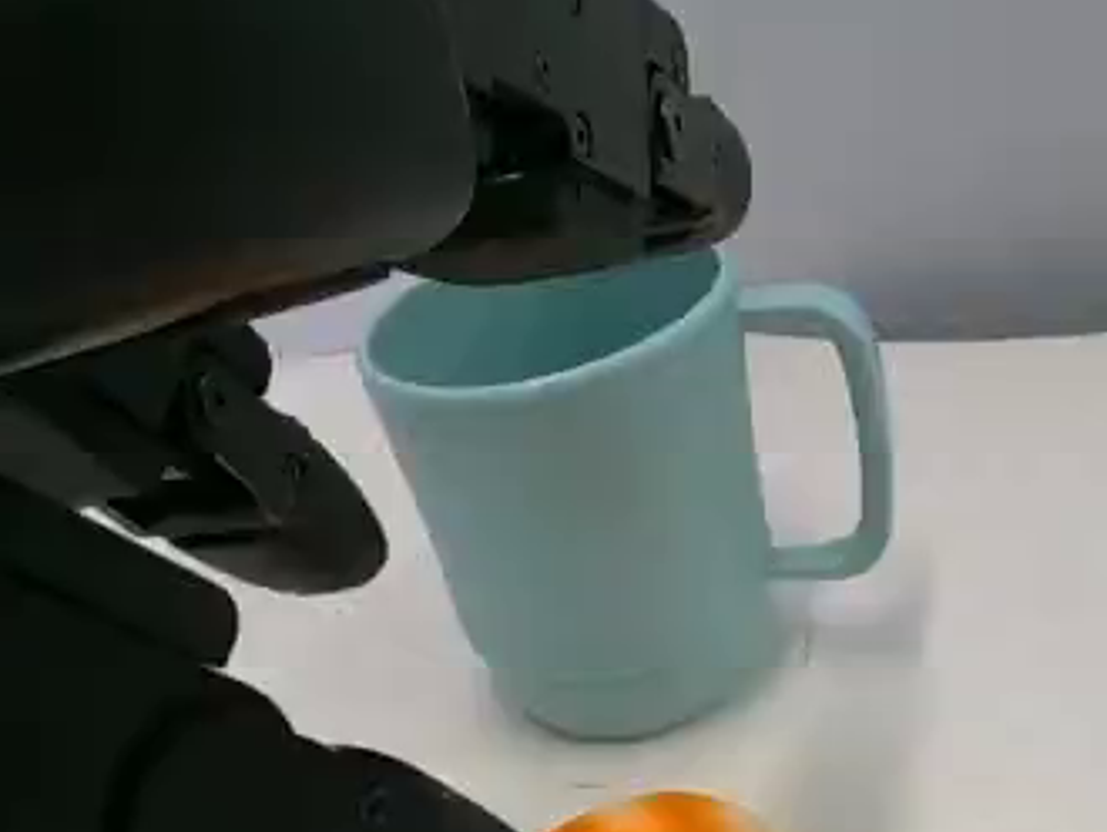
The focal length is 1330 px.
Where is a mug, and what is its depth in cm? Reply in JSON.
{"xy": [571, 417], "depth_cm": 24.7}
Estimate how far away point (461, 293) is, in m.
0.307
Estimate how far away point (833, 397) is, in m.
0.413
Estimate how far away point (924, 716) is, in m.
0.291
